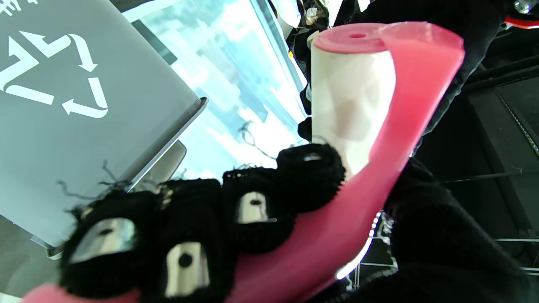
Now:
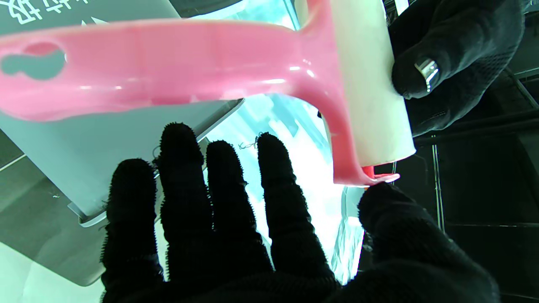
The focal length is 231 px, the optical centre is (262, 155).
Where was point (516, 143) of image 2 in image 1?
[467, 104]
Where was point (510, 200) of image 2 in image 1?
[464, 157]
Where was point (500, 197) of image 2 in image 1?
[456, 155]
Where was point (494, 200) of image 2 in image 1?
[451, 158]
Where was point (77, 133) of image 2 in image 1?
[26, 165]
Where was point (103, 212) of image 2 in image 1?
hidden
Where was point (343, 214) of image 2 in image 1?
hidden
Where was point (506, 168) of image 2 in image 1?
[459, 128]
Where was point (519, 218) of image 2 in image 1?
[472, 172]
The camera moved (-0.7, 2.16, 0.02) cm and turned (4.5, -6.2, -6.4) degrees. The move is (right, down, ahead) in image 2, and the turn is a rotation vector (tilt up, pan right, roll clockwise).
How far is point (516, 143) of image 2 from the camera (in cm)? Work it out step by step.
Match in image 1: (467, 104)
Lens distortion: too large to triangulate
Estimated depth: about 242.0 cm
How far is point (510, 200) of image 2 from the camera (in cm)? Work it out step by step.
Match in image 1: (464, 157)
Lens distortion: too large to triangulate
Estimated depth: about 215.8 cm
